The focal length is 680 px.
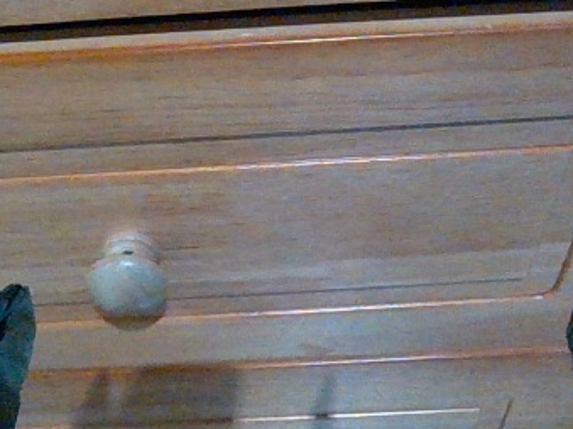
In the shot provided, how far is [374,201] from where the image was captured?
199mm

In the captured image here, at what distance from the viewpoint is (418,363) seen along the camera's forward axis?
0.26 meters

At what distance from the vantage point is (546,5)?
0.534 ft

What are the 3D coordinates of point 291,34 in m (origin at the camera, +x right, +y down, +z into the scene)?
(0.001, -0.043, 0.160)

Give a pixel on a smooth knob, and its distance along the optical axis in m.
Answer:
(125, 284), 0.196 m

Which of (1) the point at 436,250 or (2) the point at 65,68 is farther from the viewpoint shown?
(1) the point at 436,250

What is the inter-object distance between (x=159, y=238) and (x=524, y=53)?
11.4 cm

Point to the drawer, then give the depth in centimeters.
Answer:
(376,217), 20.3 centimeters

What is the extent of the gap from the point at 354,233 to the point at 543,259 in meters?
0.06

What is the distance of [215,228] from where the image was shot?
20.2cm

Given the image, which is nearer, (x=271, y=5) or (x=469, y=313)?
(x=271, y=5)

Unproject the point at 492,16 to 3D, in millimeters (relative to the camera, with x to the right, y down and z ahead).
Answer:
(49, -47, 162)

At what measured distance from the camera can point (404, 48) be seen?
0.538ft

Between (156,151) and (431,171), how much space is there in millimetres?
77

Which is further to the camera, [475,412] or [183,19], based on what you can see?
[475,412]

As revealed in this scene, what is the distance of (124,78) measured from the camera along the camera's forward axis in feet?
0.54

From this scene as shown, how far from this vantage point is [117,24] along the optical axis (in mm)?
159

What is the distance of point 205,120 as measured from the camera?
0.17 metres

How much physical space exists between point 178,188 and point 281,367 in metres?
0.10
